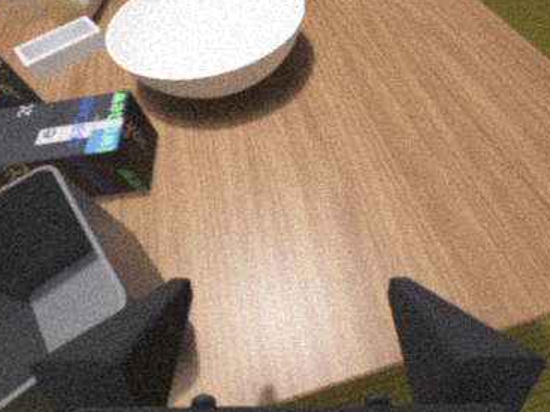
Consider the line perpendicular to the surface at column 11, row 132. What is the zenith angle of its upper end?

approximately 0 deg

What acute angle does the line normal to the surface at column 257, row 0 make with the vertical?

approximately 54 deg

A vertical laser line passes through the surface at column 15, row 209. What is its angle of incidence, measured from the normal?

approximately 90 deg

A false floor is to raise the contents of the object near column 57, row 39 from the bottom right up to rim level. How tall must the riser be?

approximately 16 mm

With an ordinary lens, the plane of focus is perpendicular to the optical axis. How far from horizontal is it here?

approximately 32 deg

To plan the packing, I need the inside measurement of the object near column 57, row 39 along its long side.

approximately 83 mm

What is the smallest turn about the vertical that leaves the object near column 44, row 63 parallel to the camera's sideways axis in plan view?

approximately 39 deg

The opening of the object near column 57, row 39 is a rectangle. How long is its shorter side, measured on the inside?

approximately 40 mm

